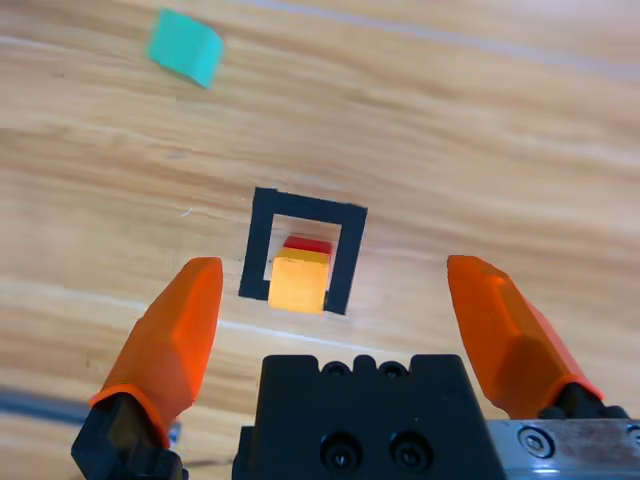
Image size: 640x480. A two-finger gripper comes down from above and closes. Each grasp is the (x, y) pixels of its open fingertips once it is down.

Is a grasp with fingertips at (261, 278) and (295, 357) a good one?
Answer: No

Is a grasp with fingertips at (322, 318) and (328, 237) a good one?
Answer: Yes

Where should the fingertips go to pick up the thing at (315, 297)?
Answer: [[262, 269], [339, 281]]

